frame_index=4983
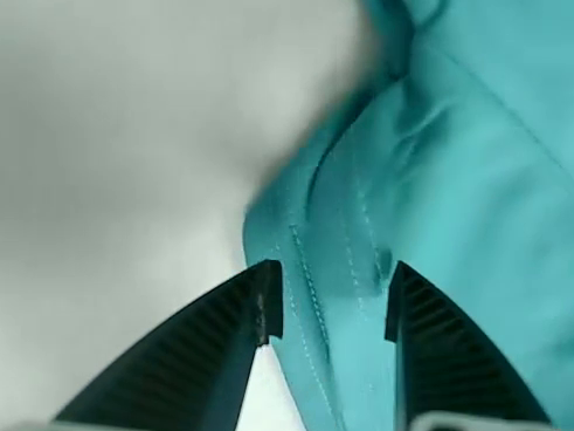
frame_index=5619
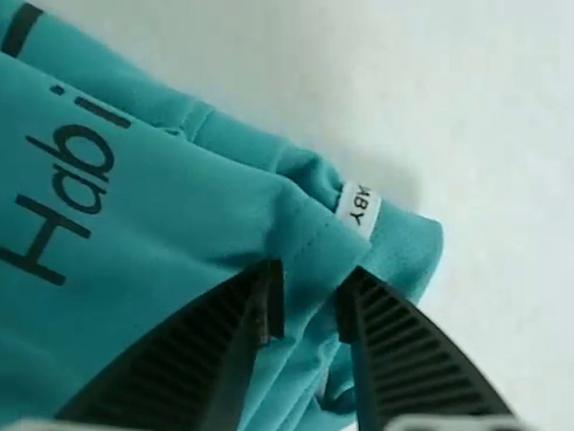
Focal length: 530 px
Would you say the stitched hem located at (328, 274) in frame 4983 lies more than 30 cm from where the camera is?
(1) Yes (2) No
(2)
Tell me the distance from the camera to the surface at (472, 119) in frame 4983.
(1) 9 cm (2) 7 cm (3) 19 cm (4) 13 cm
(4)
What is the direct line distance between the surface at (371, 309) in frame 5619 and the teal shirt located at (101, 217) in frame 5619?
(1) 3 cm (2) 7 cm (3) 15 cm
(2)
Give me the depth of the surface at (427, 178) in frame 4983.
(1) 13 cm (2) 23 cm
(1)
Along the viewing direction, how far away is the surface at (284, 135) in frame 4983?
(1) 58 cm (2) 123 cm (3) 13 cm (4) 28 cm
(3)
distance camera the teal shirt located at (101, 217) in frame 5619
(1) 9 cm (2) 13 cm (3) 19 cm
(2)
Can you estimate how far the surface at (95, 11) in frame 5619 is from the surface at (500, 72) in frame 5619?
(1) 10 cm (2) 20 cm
(1)
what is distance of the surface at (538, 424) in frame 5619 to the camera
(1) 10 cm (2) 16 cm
(2)
